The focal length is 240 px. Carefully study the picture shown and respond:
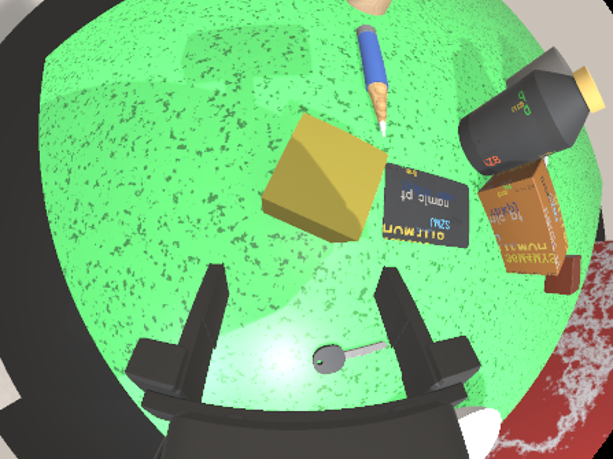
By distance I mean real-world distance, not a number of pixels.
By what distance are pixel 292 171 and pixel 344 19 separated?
0.196m

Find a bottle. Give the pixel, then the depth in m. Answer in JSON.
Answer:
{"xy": [521, 122], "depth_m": 0.105}

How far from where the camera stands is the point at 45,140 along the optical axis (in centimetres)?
11.0

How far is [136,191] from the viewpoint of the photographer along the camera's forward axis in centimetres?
12.7

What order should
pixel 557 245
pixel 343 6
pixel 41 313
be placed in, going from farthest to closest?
pixel 41 313 > pixel 343 6 > pixel 557 245

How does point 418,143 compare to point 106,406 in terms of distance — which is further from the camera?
point 106,406

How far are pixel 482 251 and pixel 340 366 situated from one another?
0.151m

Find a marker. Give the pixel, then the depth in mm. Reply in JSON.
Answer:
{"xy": [373, 71], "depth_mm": 144}

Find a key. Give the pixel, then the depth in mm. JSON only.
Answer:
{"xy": [339, 356], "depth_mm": 139}

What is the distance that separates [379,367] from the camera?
0.146 metres

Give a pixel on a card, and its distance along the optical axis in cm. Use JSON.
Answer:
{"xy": [424, 207], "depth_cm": 15.9}

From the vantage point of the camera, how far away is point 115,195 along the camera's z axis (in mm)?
124

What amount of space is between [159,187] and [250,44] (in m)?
0.134

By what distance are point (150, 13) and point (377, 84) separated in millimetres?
247

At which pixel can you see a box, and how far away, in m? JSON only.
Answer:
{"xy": [525, 219], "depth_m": 0.132}

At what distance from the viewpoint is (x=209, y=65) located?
14.1 centimetres

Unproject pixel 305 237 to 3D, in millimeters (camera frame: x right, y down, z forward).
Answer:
(-1, 5, 144)

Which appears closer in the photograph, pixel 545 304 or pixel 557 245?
pixel 557 245

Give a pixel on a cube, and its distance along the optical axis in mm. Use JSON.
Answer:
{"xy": [325, 181], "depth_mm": 101}

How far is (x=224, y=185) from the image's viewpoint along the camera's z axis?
0.452 feet

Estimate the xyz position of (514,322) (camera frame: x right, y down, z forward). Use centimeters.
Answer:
(22.9, 10.3, 17.5)

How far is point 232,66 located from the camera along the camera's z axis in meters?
0.144

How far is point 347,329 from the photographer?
0.473 ft
